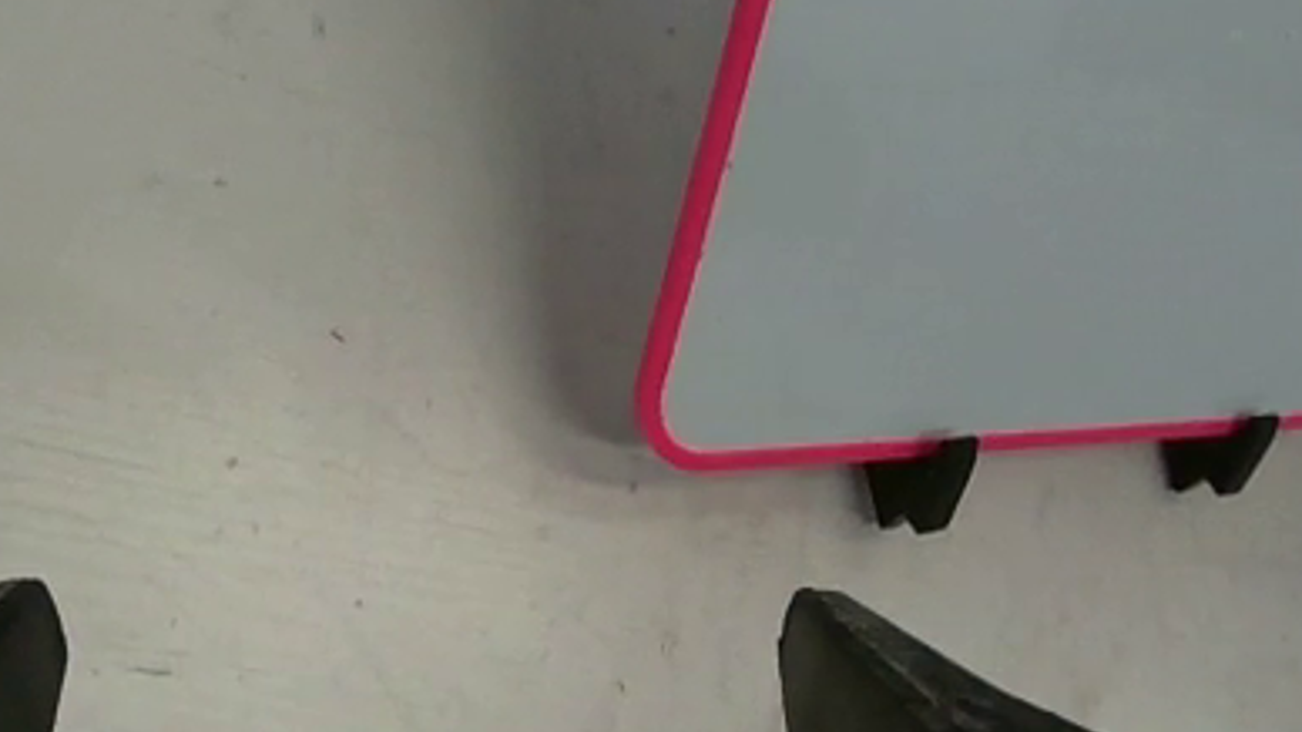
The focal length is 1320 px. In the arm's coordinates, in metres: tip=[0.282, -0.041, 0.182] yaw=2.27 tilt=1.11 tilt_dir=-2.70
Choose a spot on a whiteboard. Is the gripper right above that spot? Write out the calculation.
Whiteboard: pixel (1139, 85)
Where the gripper would land: (94, 647)
Gap right in the picture ≈ 0.243 m
Gap up in the picture ≈ 0.149 m
Picture right, in the arm's axes = (cos(yaw), sin(yaw)) = (cos(2.27), sin(2.27)) = (-0.644, 0.765)
Picture up, in the arm's axes = (-sin(yaw), cos(yaw)) = (-0.765, -0.644)
Move = gap right × picture right + gap up × picture up = 0.243 × (-0.644, 0.765) + 0.149 × (-0.765, -0.644) = (-0.270, 0.090) m
Goal = tip + move = (0.282, -0.041) + (-0.270, 0.090) = (0.012, 0.049) m
Distance to move = √((-0.270)² + 0.090²) = 0.285 m
Lined up (within 0.02 m)? 0.285 ≥ 0.02, so no
